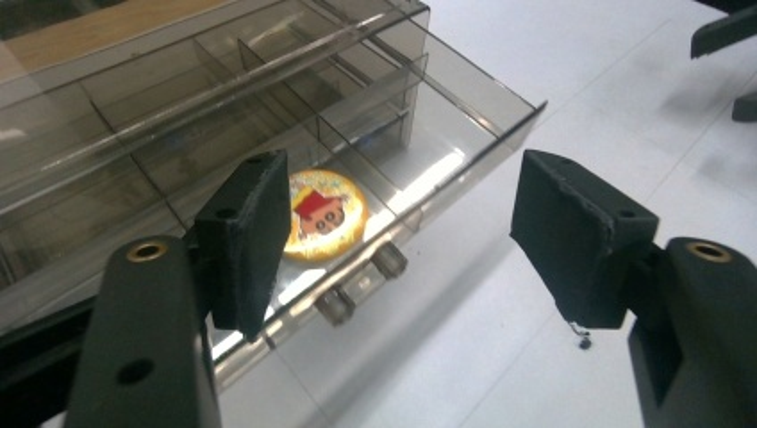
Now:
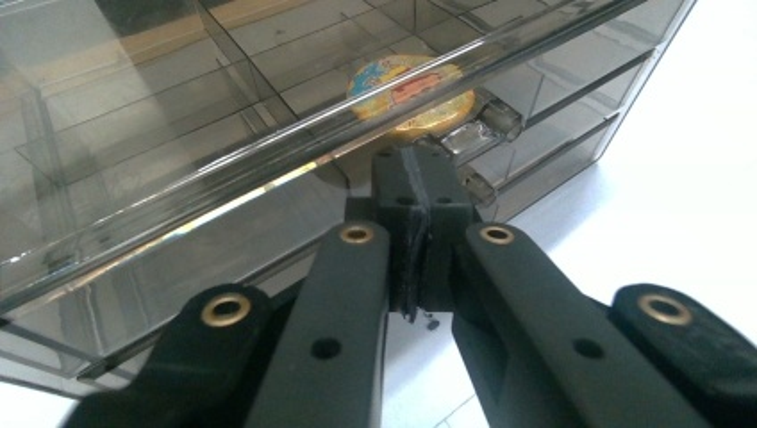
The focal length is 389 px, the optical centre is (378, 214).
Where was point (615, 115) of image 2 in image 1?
[403, 114]
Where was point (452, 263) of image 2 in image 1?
on the gripper
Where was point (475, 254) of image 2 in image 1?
on the gripper
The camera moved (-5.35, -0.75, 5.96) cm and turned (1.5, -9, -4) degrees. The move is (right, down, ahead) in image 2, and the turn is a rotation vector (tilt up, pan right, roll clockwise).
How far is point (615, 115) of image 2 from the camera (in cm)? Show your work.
In image 1: (403, 114)
Lens distortion: small
Corrected for the turn = (403, 114) rotated by (-1.5, 9, 4) degrees = (472, 127)
Parallax in x = 472 - 615 = -143 px
Pixels from centre = 472 - 378 = 94 px
Depth = (focal length * move right - pixels from centre * move ahead) / parallax = (389 * (-5.35) - 94 * 5.96) / (-143) = (-2081.15 - 560.24) / (-143) = -2641.39 / (-143) = 18.5 cm
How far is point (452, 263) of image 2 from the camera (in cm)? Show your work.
In image 1: it moves with the camera, so can't triangulate
Estimated depth: about 8.7 cm
